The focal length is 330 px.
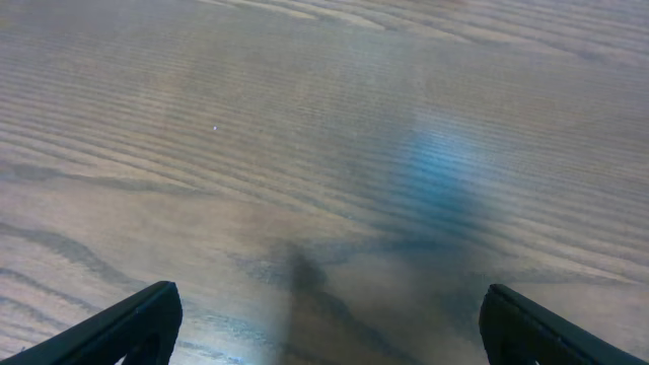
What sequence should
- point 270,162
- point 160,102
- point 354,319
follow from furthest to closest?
1. point 160,102
2. point 270,162
3. point 354,319

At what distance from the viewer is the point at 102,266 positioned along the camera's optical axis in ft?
0.640

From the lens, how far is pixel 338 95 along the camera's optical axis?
25.1 centimetres

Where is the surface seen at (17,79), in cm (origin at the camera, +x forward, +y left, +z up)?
(26.4, 25.1, 8.4)

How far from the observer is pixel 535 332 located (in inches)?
2.79

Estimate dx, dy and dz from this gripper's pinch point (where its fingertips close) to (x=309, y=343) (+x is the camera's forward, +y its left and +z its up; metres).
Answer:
(0.080, 0.008, -0.052)

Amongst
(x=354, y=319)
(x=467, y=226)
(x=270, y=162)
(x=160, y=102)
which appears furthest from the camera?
(x=160, y=102)

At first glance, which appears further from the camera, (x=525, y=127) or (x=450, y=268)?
(x=525, y=127)

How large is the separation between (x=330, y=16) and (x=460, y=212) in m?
0.205

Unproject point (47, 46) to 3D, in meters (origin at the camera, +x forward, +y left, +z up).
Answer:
(0.281, 0.242, 0.119)

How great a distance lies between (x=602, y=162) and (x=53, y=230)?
0.363m

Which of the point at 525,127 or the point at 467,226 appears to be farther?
the point at 525,127

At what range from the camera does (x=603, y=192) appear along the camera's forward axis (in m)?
0.211

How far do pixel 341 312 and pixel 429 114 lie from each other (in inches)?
5.98

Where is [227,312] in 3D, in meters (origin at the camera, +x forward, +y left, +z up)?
(0.183, 0.055, -0.072)

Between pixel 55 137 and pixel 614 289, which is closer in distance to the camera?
pixel 614 289

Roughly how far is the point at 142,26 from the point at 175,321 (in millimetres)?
292

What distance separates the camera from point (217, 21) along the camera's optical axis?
29.2 centimetres

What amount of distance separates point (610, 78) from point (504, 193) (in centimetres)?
14.5

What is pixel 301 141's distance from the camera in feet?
0.763

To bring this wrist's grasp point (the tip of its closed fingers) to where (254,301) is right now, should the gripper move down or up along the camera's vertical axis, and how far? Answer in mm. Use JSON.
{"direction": "down", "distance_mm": 33}

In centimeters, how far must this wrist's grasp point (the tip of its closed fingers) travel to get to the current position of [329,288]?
9.6

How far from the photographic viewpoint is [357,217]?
206 mm

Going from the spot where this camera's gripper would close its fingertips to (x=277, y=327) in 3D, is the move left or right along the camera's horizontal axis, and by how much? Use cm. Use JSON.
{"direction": "left", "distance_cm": 2.6}

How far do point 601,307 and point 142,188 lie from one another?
285 millimetres

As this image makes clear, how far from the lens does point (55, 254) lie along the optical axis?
19.8 cm

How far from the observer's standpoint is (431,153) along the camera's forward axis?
226 millimetres
